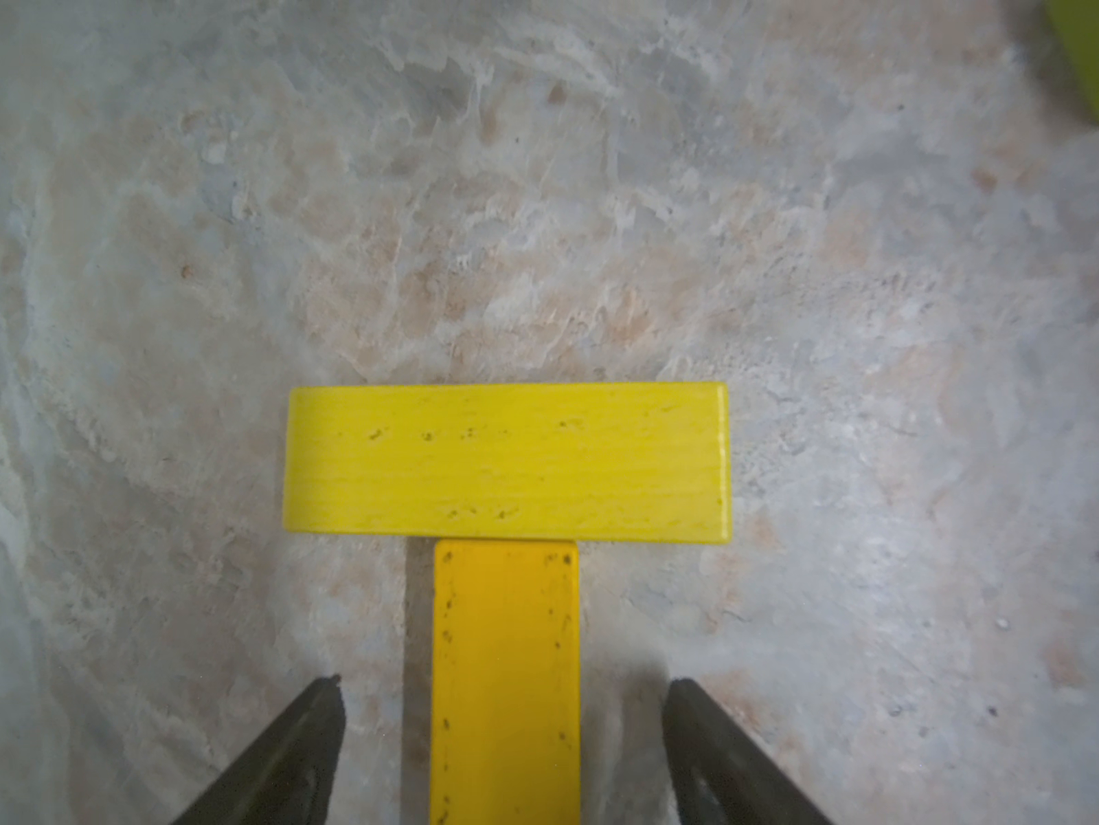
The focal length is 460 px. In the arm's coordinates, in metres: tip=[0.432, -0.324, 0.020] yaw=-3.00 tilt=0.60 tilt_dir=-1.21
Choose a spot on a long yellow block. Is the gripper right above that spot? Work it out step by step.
Long yellow block: pixel (573, 462)
Spot straight below the gripper: (506, 693)
Error right in the image: about 0.014 m
Error up in the image: about 0.043 m
Image right, in the arm's axes = (cos(yaw), sin(yaw)) = (cos(-3.00), sin(-3.00)) = (-0.990, -0.141)
Image up, in the arm's axes = (-sin(yaw), cos(yaw)) = (0.141, -0.990)
Move = error right * image right + error up * image up = 0.014 * (-0.990, -0.141) + 0.043 * (0.141, -0.990) = (-0.008, -0.045) m
Goal = tip + move = (0.432, -0.324) + (-0.008, -0.045) = (0.424, -0.369) m
Length of the move = sqrt((-0.008)^2 + (-0.045)^2) = 0.046 m
Lined up (within 0.02 m)? 0.046 >= 0.02, so no
